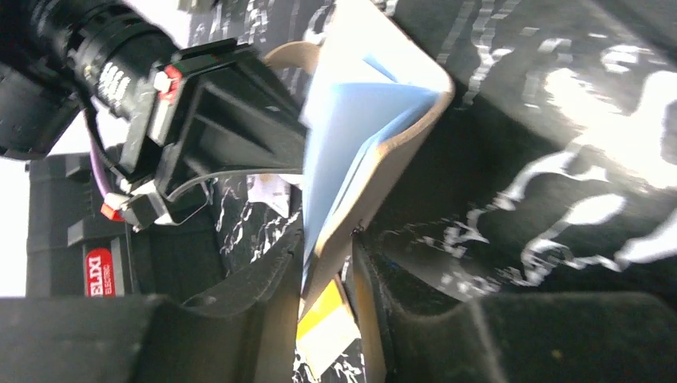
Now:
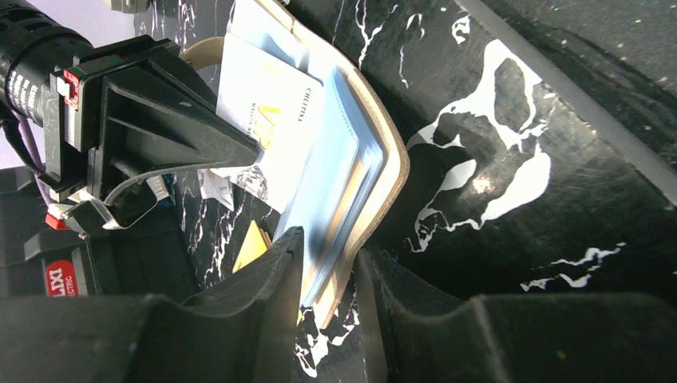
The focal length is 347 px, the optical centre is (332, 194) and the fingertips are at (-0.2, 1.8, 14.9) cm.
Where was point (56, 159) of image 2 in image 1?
[134, 150]
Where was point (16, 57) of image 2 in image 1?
[113, 50]
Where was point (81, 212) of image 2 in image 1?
[138, 205]
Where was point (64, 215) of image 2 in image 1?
[122, 206]
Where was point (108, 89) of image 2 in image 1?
[203, 88]
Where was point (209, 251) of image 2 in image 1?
[247, 255]
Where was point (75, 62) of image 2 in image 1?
[174, 59]
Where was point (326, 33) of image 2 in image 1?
[425, 48]
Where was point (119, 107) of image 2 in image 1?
[206, 105]
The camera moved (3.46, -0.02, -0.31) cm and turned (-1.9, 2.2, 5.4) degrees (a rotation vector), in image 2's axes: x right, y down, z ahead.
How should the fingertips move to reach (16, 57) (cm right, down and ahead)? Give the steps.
Match in image 1: (113, 50)
Lens distortion: small
With the camera's turn undone = (113, 50) rotated by (1.9, -2.2, -5.4) degrees = (77, 55)
Disparity in x = 77 − 16 = 61 px
Pixels from centre = 77 − 332 = -255 px
Depth = (focal length × move right − pixels from centre × move ahead) ÷ disparity = (347 × 3.46 − (-255) × (-0.31)) ÷ 61 = (1200.62 − 79.05) ÷ 61 = 1121.57 ÷ 61 = 18.4 cm
Right of the camera ≈ -17.0 cm
Down from the camera ≈ -7.4 cm
Offset = (right, down, depth) − fingertips = (-17.0, -7.4, 18.4) − (-0.2, 1.8, 14.9) = (-16.8, -9.2, 3.5) cm
Between the fingers? no
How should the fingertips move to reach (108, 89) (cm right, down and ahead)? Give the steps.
Match in image 1: (203, 88)
Lens distortion: small
With the camera's turn undone = (203, 88) rotated by (1.9, -2.2, -5.4) degrees = (176, 87)
Disparity in x = 176 − 108 = 68 px
Pixels from centre = 176 − 332 = -156 px
Depth = (focal length × move right − pixels from centre × move ahead) ÷ disparity = (347 × 3.46 − (-156) × (-0.31)) ÷ 68 = (1200.62 − 48.36) ÷ 68 = 1152.26 ÷ 68 = 16.9 cm
Right of the camera = (x − centre x) × depth ÷ focal length = (108 − 332) × 16.9 ÷ 347 = -10.9 cm
Down from the camera = (y − centre y) × depth ÷ focal length = (89 − 194) × 16.9 ÷ 347 = -5.1 cm
Offset = (right, down, depth) − fingertips = (-10.9, -5.1, 16.9) − (-0.2, 1.8, 14.9) = (-10.7, -6.9, 2.0) cm
Between the fingers? no
